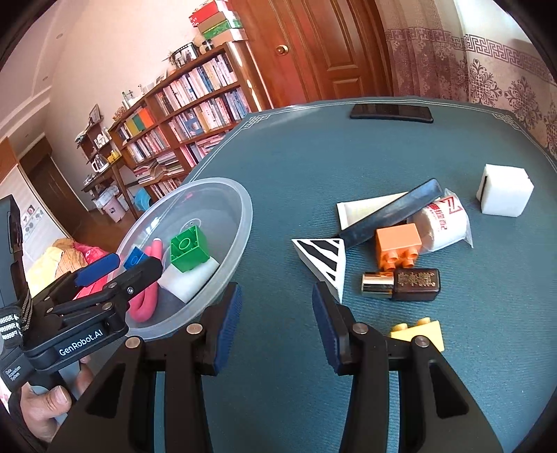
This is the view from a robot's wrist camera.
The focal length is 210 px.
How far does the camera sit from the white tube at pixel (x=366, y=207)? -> 18.1cm
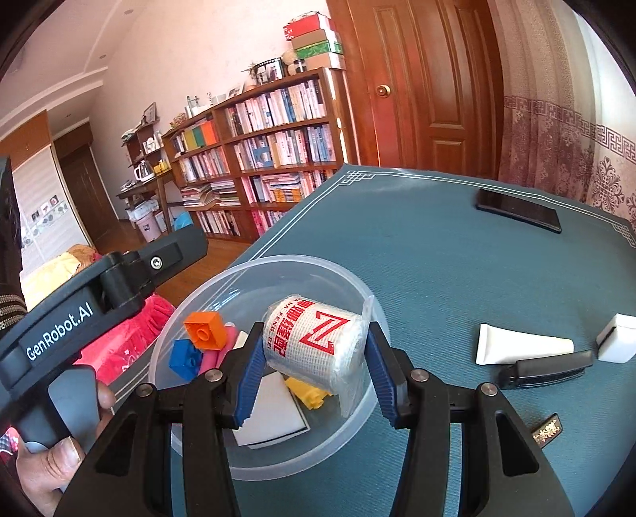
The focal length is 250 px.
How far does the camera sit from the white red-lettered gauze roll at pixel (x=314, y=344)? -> 9.4cm
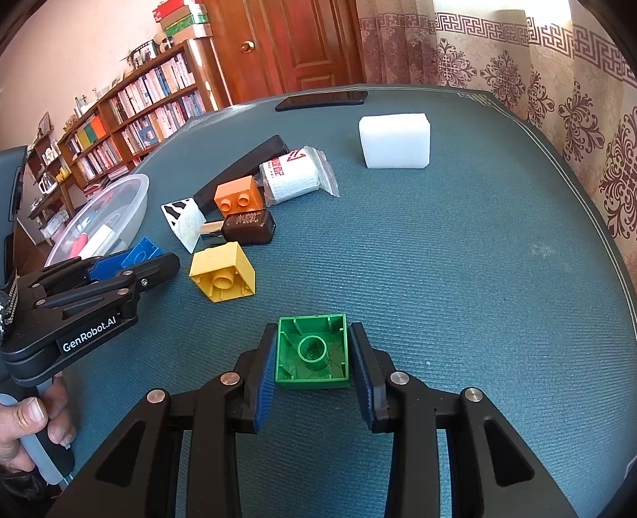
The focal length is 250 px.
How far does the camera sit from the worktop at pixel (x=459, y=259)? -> 14.2cm
